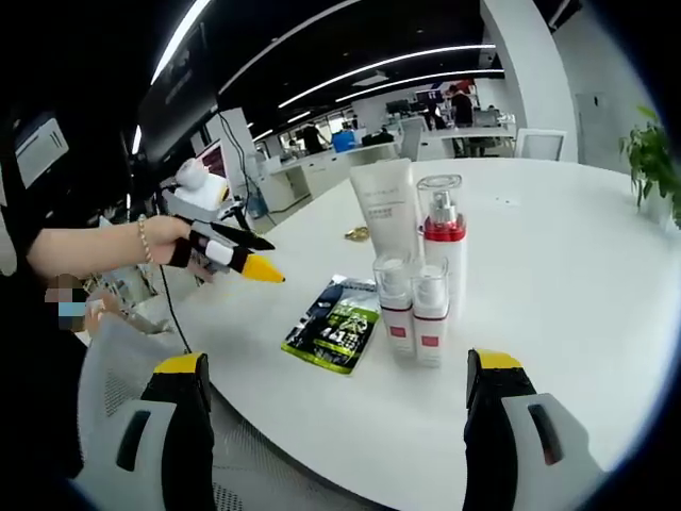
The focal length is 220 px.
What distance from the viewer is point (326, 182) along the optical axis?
9.568 ft

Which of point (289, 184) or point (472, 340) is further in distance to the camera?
point (289, 184)

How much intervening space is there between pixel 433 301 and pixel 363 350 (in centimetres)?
12.9

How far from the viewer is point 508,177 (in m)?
0.555

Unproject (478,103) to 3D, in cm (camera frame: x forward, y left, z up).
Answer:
(379.6, -349.9, 379.7)

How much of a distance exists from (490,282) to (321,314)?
248 millimetres

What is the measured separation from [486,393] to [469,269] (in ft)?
0.933

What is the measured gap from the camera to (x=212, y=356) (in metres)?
0.305

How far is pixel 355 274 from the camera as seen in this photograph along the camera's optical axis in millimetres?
387

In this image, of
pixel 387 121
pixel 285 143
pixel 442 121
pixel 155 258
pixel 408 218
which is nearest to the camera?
pixel 408 218

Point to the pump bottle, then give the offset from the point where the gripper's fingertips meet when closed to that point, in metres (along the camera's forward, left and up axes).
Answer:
[443, 240], offset (0.048, -0.078, 0.069)

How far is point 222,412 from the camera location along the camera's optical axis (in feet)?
0.720

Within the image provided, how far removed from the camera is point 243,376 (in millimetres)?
259

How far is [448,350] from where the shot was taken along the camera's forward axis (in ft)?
0.681

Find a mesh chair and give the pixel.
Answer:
(128,361)

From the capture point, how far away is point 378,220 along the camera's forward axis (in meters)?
0.211

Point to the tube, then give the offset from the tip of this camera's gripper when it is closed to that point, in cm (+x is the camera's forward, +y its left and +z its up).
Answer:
[385, 219], offset (7.9, -3.4, 9.0)

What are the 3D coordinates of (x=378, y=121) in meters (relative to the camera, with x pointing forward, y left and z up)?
(4.860, -1.022, 3.375)

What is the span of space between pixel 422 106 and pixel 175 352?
18.102 feet

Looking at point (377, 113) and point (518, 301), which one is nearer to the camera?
point (518, 301)
